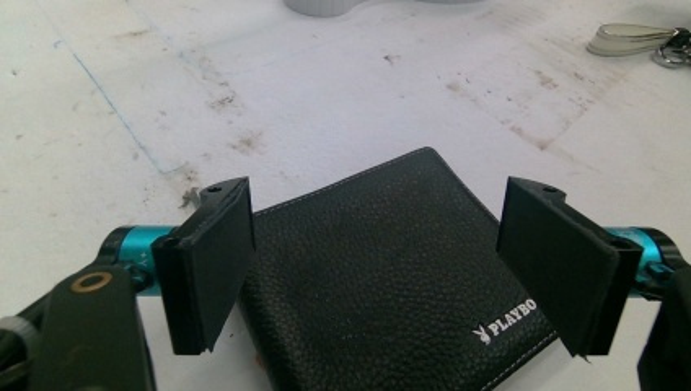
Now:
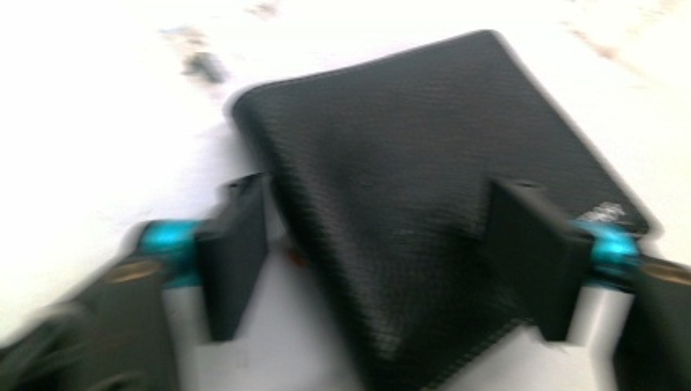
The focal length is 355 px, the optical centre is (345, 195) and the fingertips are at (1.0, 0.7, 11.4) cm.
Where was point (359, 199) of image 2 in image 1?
[308, 311]
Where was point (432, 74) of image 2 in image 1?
[374, 193]
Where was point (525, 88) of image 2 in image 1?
[456, 197]
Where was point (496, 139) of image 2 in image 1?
[429, 245]
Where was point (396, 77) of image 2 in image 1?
[343, 199]
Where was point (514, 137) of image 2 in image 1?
[445, 242]
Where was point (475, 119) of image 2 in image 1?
[410, 229]
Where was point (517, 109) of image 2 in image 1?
[448, 217]
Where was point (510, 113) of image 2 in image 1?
[442, 220]
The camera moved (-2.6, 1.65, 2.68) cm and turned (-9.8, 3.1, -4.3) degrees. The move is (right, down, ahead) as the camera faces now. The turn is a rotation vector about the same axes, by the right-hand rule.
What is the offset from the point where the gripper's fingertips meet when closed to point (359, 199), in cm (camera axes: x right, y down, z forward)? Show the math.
Same point in image 1: (308, 311)
Lens distortion: small
With the camera's turn undone = (308, 311) rotated by (9.8, -3.1, 4.3) degrees = (284, 244)
Parallax in x = 284 - 359 = -75 px
Pixels from centre = 284 - 345 = -61 px
Depth = (focal length * move right - pixels from centre * move ahead) / parallax = (355 * (-2.6) - (-61) * 2.68) / (-75) = (-923 - (-163.48)) / (-75) = -759.52 / (-75) = 10.1 cm
Right of the camera = (x - centre x) * depth / focal length = (359 - 345) * 10.1 / 355 = 0.4 cm
Down from the camera = (y - centre y) * depth / focal length = (199 - 195) * 10.1 / 355 = 0.1 cm
From the fingertips = (right, down, depth) - fingertips = (0.4, 0.1, 10.1) - (1.0, 0.7, 11.4) = (-0.6, -0.6, -1.3) cm
Is that point where the fingertips would close? yes
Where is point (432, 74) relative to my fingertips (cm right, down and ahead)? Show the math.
Same point in image 1: (374, 193)
Lens distortion: small
With the camera's turn undone = (374, 193) rotated by (9.8, -3.1, 4.3) degrees = (357, 133)
Parallax in x = 357 - 432 = -75 px
Pixels from centre = 357 - 345 = 12 px
Depth = (focal length * move right - pixels from centre * move ahead) / parallax = (355 * (-2.6) - 12 * 2.68) / (-75) = (-923 - 32.16) / (-75) = -955.16 / (-75) = 12.7 cm
Right of the camera = (x - centre x) * depth / focal length = (432 - 345) * 12.7 / 355 = 3.1 cm
Down from the camera = (y - centre y) * depth / focal length = (74 - 195) * 12.7 / 355 = -4.3 cm
From the fingertips = (right, down, depth) - fingertips = (3.1, -4.3, 12.7) - (1.0, 0.7, 11.4) = (2.1, -5.0, 1.3) cm
Is that point where the fingertips would close? no
